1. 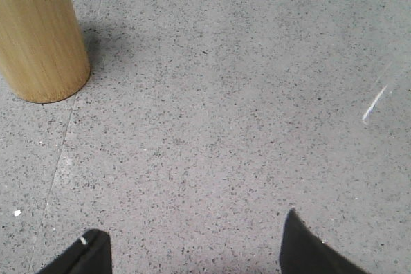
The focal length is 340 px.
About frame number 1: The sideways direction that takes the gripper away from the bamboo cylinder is right.
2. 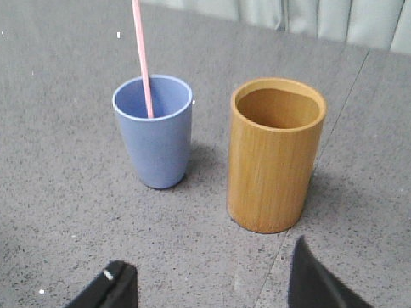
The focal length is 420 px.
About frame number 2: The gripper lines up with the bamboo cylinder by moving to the right.
